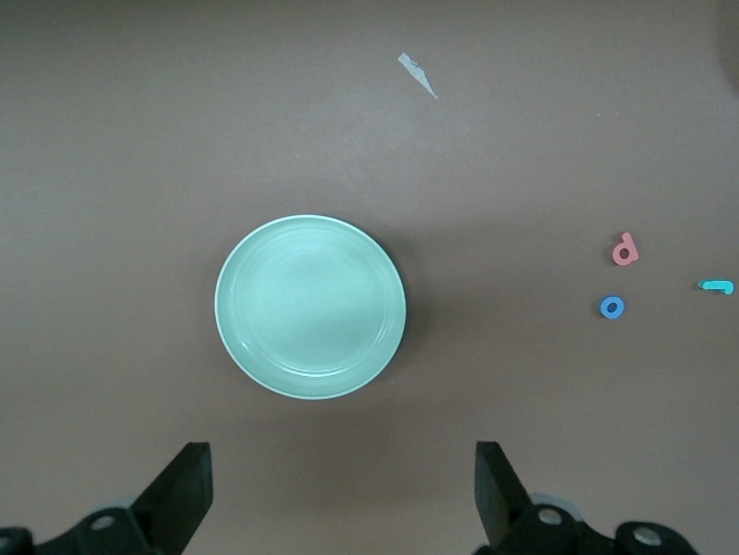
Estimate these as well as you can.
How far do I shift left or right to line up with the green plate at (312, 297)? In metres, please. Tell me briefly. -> 0.055 m left or so.
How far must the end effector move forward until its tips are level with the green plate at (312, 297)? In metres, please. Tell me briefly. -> About 0.320 m, forward only.
